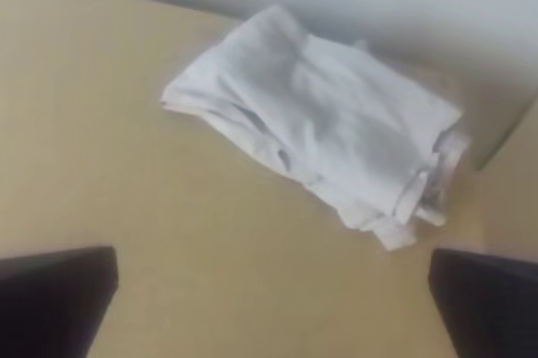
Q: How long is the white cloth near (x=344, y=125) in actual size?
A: 10.4 inches
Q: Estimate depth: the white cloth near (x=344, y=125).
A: 18.5 inches
